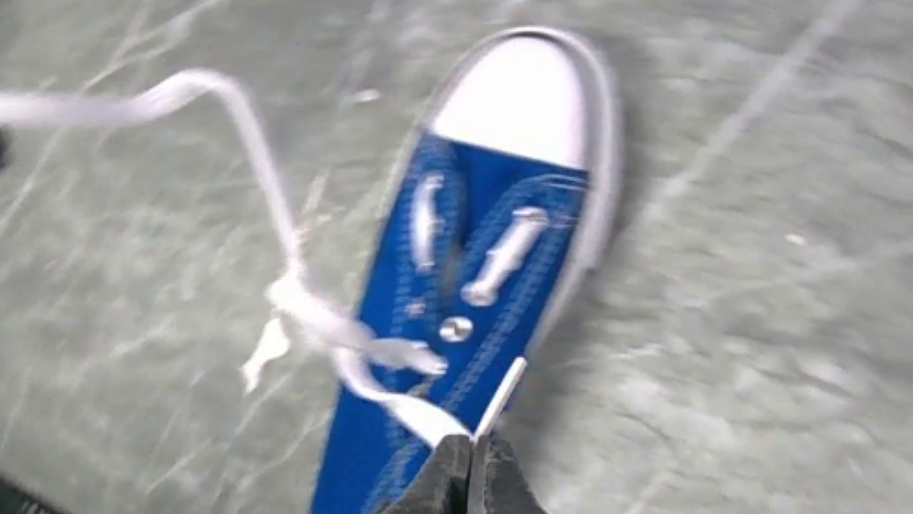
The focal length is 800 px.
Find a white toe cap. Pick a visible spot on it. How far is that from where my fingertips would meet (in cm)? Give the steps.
Where the fingertips would meet: at (478, 460), depth ≈ 14.9 cm
White toe cap: at (514, 109), depth ≈ 30.0 cm
Ahead = object depth - fingertip depth = 30.0 - 14.9 = 15.1 cm
Right of the fingertips ≈ 0.8 cm
Down from the fingertips ≈ -11.2 cm
Straight-line distance = √(ahead² + right² + down²) = √(15.1² + 0.8² + (-11.2)²) = 18.8 cm
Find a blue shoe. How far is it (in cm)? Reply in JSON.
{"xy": [508, 192], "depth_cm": 29.6}
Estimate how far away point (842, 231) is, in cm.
29.9
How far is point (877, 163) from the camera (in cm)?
29.6
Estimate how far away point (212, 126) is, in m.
0.401
